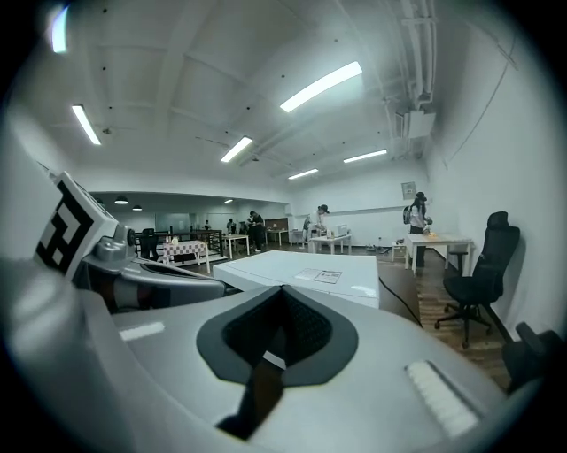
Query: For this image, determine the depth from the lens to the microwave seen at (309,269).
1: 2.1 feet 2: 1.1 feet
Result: 2: 1.1 feet
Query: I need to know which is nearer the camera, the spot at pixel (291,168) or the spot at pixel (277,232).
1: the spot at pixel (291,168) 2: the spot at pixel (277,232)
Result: 1: the spot at pixel (291,168)
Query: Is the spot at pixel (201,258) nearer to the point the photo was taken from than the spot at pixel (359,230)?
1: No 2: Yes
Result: 2: Yes
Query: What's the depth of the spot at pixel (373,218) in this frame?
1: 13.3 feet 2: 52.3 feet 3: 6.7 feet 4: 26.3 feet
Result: 1: 13.3 feet
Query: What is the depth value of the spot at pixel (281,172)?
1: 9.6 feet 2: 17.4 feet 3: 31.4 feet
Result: 2: 17.4 feet
